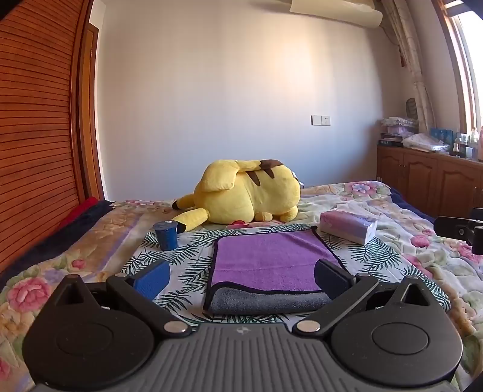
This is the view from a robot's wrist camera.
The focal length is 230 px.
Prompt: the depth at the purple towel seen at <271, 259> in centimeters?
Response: About 49.2 cm from the camera.

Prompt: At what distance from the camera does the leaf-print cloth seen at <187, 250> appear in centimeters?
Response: It's about 55.8 cm away.

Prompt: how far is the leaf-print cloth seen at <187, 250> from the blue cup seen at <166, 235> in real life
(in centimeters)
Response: That's roughly 6.7 cm.

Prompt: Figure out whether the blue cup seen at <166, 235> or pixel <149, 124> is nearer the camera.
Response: The blue cup seen at <166, 235> is closer.

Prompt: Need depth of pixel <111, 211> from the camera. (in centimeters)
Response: Pixel <111, 211> sits about 80.5 cm away.

